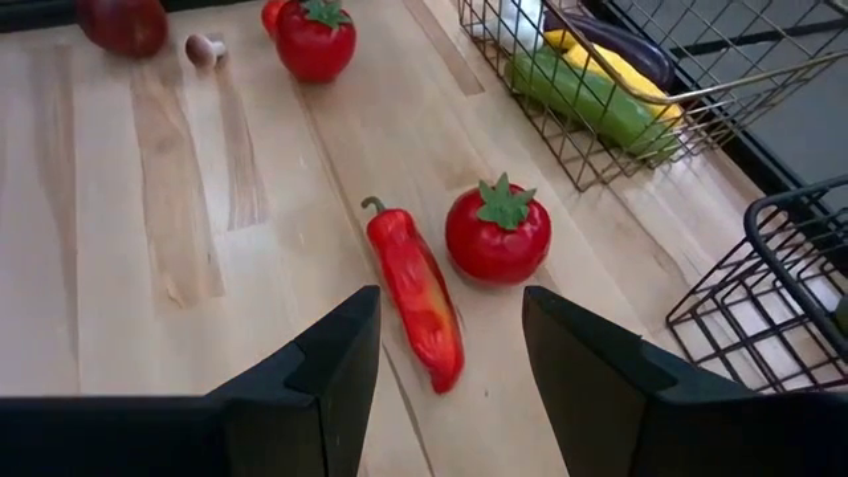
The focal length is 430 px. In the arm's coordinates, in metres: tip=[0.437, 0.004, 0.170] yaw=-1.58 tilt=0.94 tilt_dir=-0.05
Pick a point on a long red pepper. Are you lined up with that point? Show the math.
Long red pepper: pixel (414, 277)
Spot straight below the gripper: (423, 429)
Error right in the picture ≈ -0.008 m
Error up in the picture ≈ 0.082 m
Picture right, in the arm's axes = (cos(yaw), sin(yaw)) = (cos(-1.58), sin(-1.58)) = (-0.009, -1.000)
Picture up, in the arm's axes = (-sin(yaw), cos(yaw)) = (1.000, -0.009)
Move = error right * picture right + error up * picture up = -0.008 * (-0.009, -1.000) + 0.082 * (1.000, -0.009) = (0.082, 0.007) m
Target = tip + move = (0.437, 0.004) + (0.082, 0.007) = (0.519, 0.011) m
Length of the move = sqrt(0.082^2 + 0.007^2) = 0.082 m
Lined up (within 0.02 m)? 0.082 >= 0.02, so no
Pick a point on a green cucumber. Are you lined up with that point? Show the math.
Green cucumber: pixel (628, 126)
Spot straight below the gripper: (423, 429)
Error right in the picture ≈ 0.171 m
Error up in the picture ≈ 0.229 m
Picture right, in the arm's axes = (cos(yaw), sin(yaw)) = (cos(-1.58), sin(-1.58)) = (-0.009, -1.000)
Picture up, in the arm's axes = (-sin(yaw), cos(yaw)) = (1.000, -0.009)
Move = error right * picture right + error up * picture up = 0.171 * (-0.009, -1.000) + 0.229 * (1.000, -0.009) = (0.227, -0.173) m
Target = tip + move = (0.437, 0.004) + (0.227, -0.173) = (0.664, -0.169) m
Length of the move = sqrt(0.227^2 + (-0.173)^2) = 0.285 m
Lined up (within 0.02 m)? 0.285 >= 0.02, so no
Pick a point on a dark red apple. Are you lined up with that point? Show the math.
Dark red apple: pixel (122, 24)
Spot straight below the gripper: (423, 429)
Error right in the picture ≈ -0.255 m
Error up in the picture ≈ 0.301 m
Picture right, in the arm's axes = (cos(yaw), sin(yaw)) = (cos(-1.58), sin(-1.58)) = (-0.009, -1.000)
Picture up, in the arm's axes = (-sin(yaw), cos(yaw)) = (1.000, -0.009)
Move = error right * picture right + error up * picture up = -0.255 * (-0.009, -1.000) + 0.301 * (1.000, -0.009) = (0.303, 0.252) m
Target = tip + move = (0.437, 0.004) + (0.303, 0.252) = (0.740, 0.256) m
Length of the move = sqrt(0.303^2 + 0.252^2) = 0.394 m
Lined up (within 0.02 m)? 0.394 >= 0.02, so no
